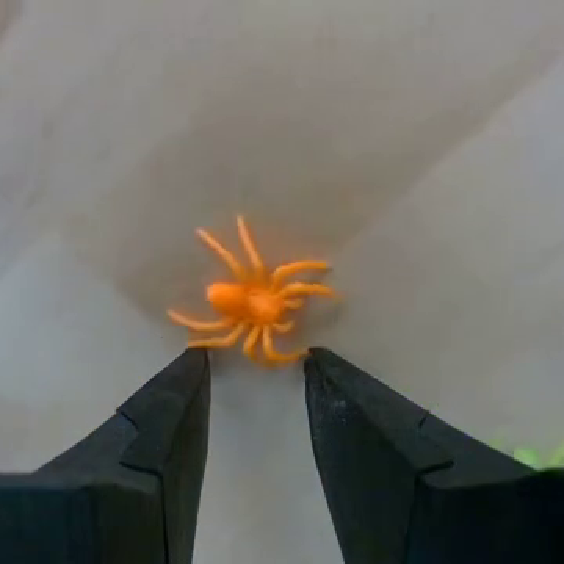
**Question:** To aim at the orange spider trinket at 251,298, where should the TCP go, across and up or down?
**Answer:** Left by 0.3 cm and up by 1.8 cm.

